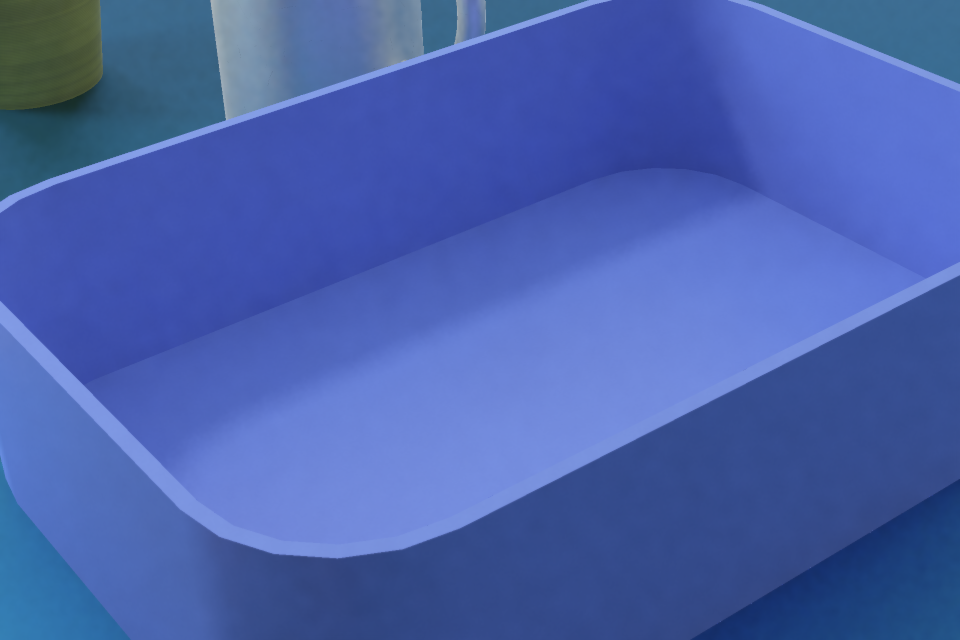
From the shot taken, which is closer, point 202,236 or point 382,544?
point 382,544

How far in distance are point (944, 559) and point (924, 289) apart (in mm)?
71

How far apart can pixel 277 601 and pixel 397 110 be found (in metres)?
0.224

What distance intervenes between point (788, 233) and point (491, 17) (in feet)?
0.722

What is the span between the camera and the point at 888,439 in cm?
41.4

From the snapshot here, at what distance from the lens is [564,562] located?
1.163 feet

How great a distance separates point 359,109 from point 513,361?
91 millimetres

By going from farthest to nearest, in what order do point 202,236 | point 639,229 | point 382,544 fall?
point 639,229 → point 202,236 → point 382,544

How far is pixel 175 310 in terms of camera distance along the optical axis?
0.500 m

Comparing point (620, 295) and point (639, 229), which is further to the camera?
point (639, 229)

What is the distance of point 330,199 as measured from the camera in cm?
51.9

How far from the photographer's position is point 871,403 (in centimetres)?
40.2

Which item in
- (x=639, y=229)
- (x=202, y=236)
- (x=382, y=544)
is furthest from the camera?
(x=639, y=229)

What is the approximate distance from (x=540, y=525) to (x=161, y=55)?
0.412m

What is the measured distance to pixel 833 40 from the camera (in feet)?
1.707

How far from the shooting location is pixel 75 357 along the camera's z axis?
1.591ft

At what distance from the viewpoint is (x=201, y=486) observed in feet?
1.472

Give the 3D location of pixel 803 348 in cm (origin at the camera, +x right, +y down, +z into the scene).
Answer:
(7.3, 0.6, 37.8)

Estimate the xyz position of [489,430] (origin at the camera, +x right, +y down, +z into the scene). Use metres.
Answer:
(0.003, 0.031, 0.465)

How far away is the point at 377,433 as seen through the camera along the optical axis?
466mm

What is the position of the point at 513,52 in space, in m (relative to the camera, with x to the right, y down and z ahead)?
(0.011, -0.086, 0.539)

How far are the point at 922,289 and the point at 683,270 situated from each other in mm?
142
